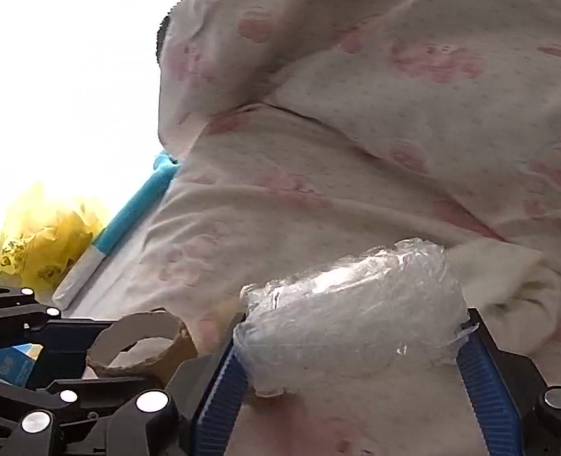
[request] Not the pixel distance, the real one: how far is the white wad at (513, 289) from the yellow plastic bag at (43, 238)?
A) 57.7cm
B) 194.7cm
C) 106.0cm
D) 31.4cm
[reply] C
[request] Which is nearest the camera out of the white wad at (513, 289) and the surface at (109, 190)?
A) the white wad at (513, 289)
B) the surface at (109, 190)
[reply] A
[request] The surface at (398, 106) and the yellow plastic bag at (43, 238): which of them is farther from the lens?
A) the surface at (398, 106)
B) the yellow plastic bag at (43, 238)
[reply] B
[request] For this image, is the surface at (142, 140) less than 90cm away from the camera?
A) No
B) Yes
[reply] A
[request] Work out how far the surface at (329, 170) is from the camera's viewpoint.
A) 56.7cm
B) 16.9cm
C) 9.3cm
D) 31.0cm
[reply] D
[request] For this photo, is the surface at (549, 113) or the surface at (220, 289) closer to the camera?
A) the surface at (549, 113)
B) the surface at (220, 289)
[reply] A
